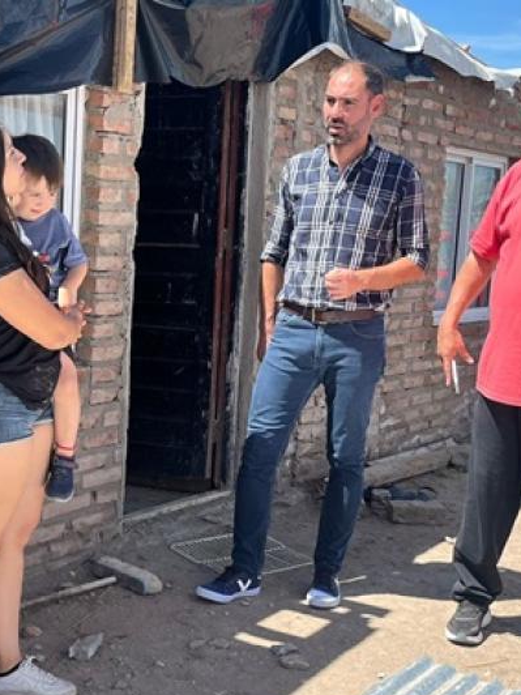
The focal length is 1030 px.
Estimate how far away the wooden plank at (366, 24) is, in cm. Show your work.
Opposite edges: (345, 10), (390, 39)
True size ≈ 30.8 cm
Size in the image = sqrt((390 - 345)^2 + (39 - 10)^2) = 54 px
Distance = focal length * true size / size in the image = 1030 * 30.8 / 54 = 587.5 cm
